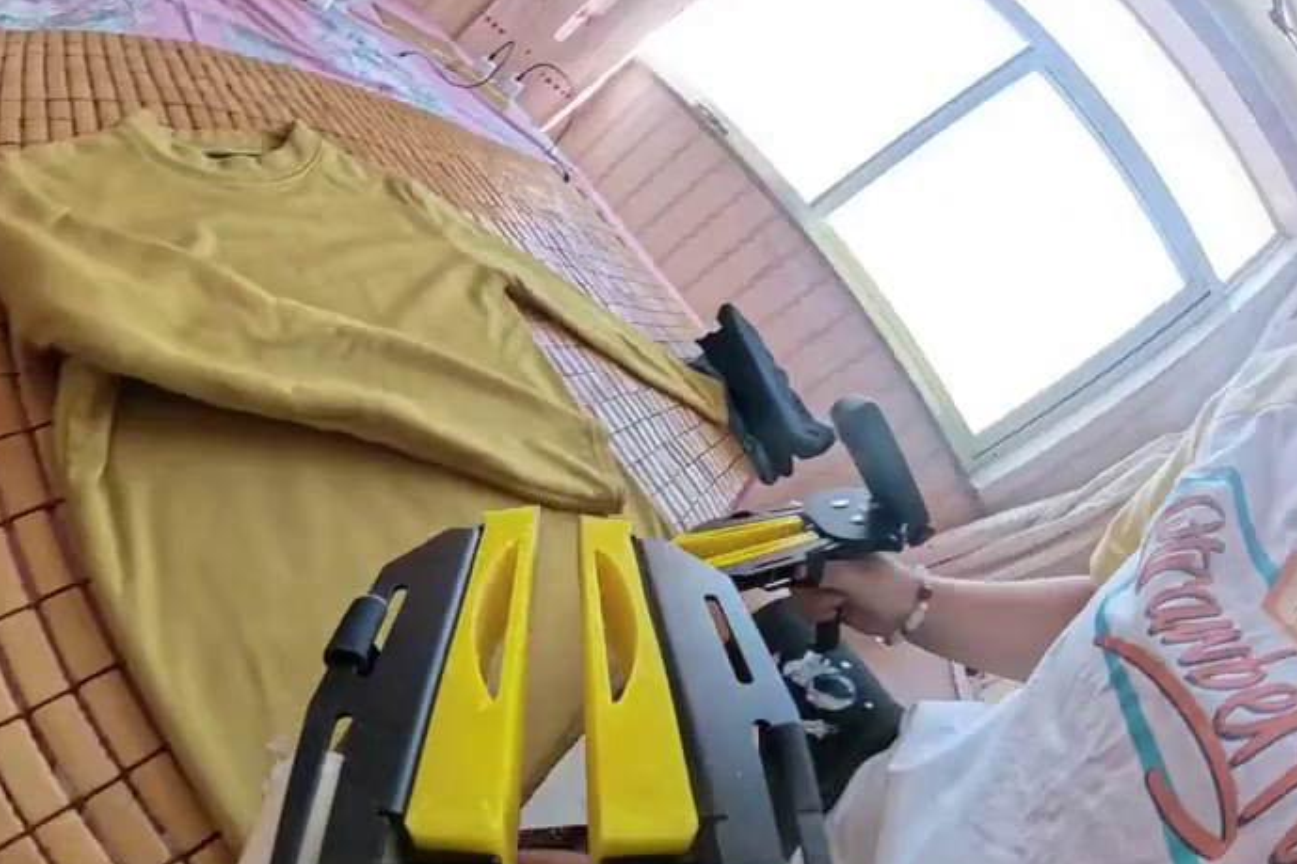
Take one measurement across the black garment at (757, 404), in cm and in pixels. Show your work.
True size ≈ 26.5 cm
Opposite edges: (705, 336), (798, 457)
Size in pixels = √((798 - 705)² + (457 - 336)²) = 153 px
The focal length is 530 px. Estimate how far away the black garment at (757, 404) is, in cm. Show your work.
Depth = focal length · true size / size in pixels = 530 · 26.5 / 153 = 91.8 cm
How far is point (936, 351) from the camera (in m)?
1.476
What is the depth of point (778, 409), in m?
0.847
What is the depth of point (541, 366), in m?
0.486
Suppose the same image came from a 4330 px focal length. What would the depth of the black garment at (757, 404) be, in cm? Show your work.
Depth = focal length · true size / size in pixels = 4330 · 26.5 / 153 = 750.0 cm
